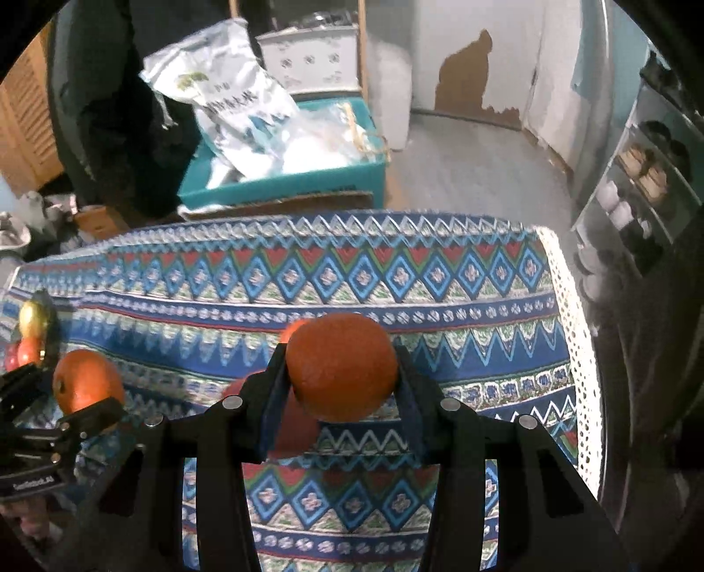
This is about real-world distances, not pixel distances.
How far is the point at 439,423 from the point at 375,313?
178 millimetres

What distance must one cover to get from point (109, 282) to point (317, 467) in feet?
1.08

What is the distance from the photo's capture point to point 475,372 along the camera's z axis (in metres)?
0.21

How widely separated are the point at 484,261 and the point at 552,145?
146.0 cm

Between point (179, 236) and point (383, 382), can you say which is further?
point (179, 236)

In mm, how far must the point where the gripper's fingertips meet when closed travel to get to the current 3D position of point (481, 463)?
87

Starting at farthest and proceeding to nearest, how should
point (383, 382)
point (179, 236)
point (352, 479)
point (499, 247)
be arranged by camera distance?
point (179, 236) → point (499, 247) → point (352, 479) → point (383, 382)

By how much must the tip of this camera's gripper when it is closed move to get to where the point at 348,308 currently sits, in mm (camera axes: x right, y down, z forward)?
(6, -14, 122)

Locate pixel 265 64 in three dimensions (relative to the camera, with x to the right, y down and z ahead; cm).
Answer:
(-16.8, -49.3, 44.2)

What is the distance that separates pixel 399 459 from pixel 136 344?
11.29 inches

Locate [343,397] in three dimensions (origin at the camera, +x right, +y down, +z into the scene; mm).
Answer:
(1, 40, 90)

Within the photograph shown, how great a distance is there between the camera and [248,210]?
41.7 cm

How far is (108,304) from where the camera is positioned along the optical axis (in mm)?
246

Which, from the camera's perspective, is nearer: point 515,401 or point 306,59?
point 515,401

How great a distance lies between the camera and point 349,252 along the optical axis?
10.49 inches

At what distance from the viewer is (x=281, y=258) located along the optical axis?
0.880ft

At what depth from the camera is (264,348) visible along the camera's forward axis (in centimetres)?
23.8

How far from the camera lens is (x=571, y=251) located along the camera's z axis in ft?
2.32

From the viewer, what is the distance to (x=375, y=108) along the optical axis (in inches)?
33.18

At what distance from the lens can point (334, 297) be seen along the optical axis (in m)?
0.26

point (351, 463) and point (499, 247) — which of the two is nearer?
point (351, 463)

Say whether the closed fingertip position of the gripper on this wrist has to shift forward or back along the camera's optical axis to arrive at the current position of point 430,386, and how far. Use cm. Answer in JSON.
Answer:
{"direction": "back", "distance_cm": 4.4}

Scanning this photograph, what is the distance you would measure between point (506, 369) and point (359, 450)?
14.4 centimetres

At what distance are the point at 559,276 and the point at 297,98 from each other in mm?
620

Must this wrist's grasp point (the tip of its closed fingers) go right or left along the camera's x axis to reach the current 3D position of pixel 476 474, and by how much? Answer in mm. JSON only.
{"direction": "right", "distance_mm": 31}

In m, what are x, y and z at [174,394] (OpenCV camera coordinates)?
(-0.160, 0.106, 0.212)

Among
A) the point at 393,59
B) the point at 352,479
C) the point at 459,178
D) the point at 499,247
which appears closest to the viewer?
the point at 352,479
